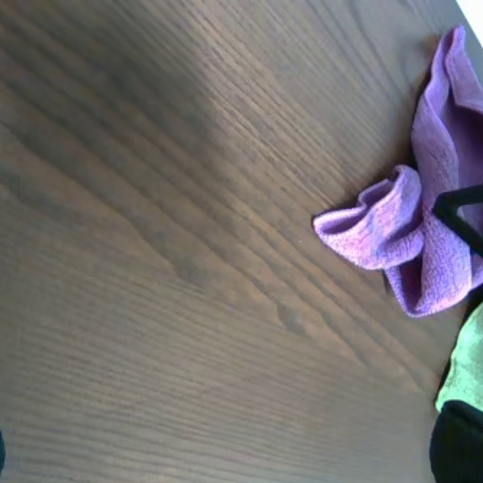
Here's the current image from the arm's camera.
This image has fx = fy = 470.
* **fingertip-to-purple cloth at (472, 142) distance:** 0.423 m.
